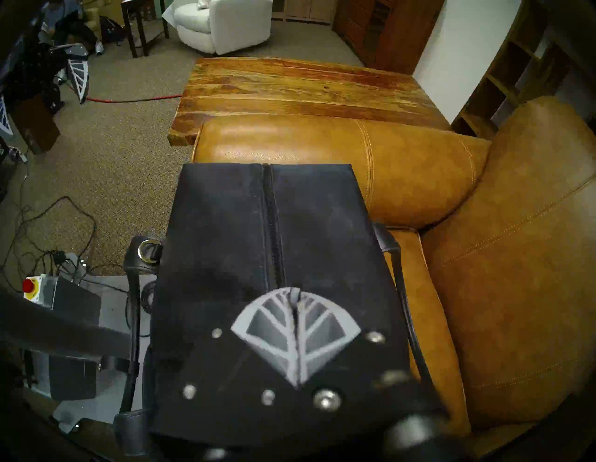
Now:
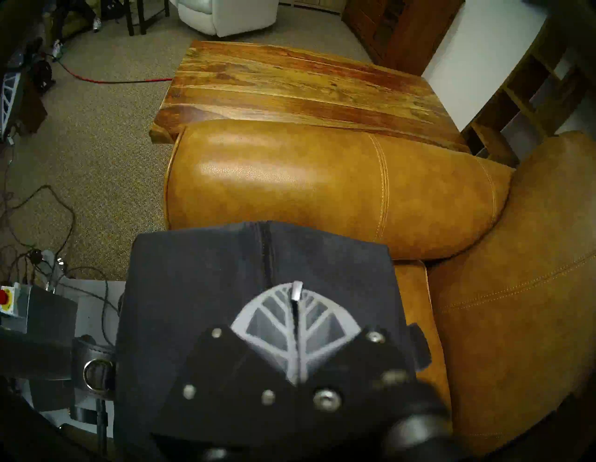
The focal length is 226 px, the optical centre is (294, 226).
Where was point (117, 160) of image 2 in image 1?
[133, 171]
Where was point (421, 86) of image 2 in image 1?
[408, 83]
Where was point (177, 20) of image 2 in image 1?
[178, 41]
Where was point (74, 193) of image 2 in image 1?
[93, 202]
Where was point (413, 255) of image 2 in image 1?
[403, 219]
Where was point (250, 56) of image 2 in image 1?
[249, 68]
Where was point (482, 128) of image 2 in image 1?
[472, 117]
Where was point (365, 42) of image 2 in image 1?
[356, 49]
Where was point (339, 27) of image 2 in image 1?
[331, 37]
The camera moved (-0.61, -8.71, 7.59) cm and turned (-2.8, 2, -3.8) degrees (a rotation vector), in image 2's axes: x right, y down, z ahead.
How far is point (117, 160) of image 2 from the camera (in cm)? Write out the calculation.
In image 1: (133, 171)
Lens distortion: too large to triangulate
Depth ≈ 105.0 cm
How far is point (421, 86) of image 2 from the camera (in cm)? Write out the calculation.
In image 1: (408, 83)
Lens distortion: too large to triangulate
Depth ≈ 103.0 cm
